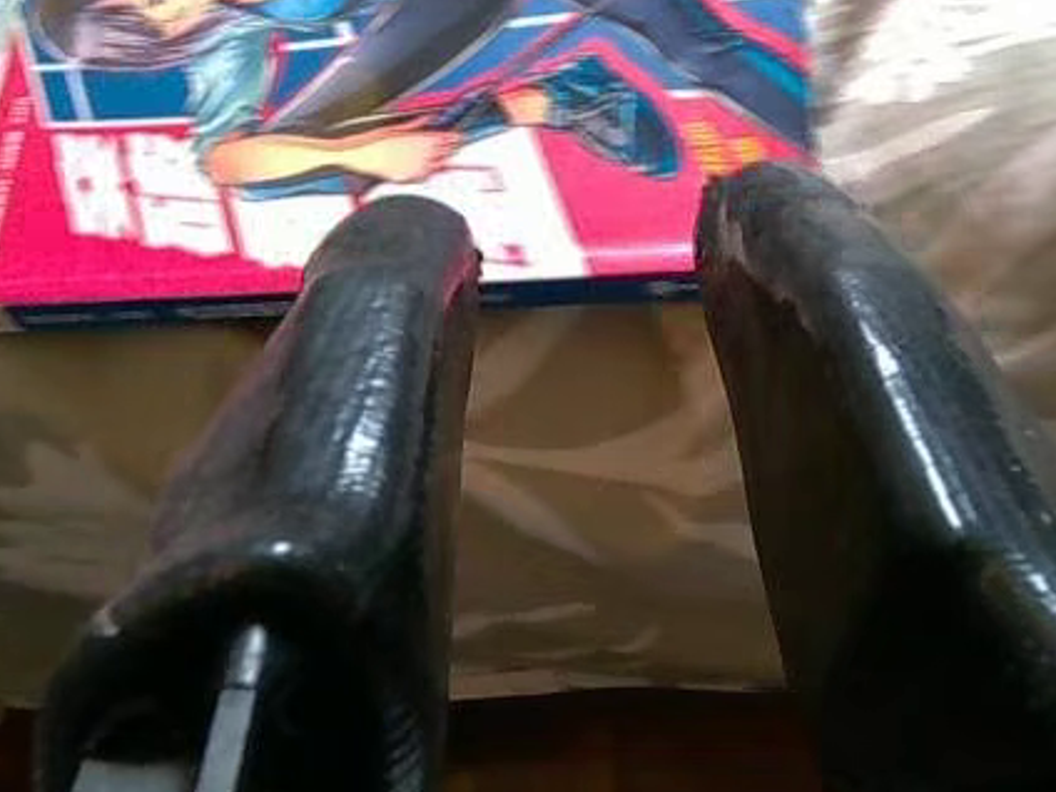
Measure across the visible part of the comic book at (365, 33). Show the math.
True size ≈ 21.2 cm
Edge pixels: (9, 54), (800, 9)
Apparent size = √((800 - 9)² + (54 - 9)²) = 792 px
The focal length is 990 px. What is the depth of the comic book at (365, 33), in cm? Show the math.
Distance = focal length × true size / apparent size = 990 × 21.2 / 792 = 26.5 cm
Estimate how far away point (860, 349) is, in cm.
6.3
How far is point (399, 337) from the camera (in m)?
0.066
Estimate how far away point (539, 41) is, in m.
0.252
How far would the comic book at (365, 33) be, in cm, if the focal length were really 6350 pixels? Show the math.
Distance = focal length × true size / apparent size = 6350 × 21.2 / 792 = 170.0 cm
